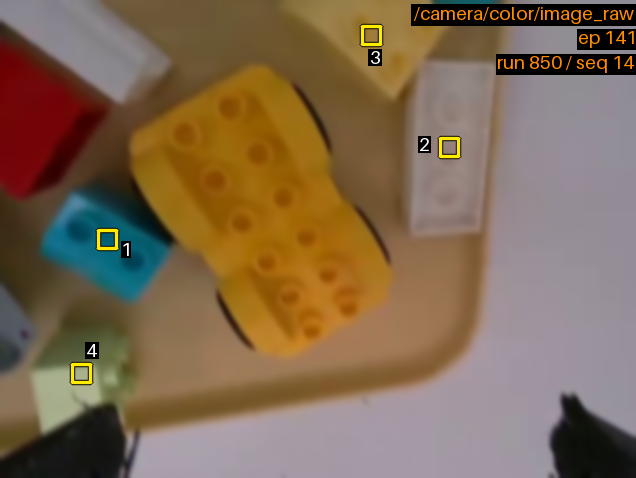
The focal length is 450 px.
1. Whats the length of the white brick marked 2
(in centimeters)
6.5 cm.
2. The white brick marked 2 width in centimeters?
3.4 cm.
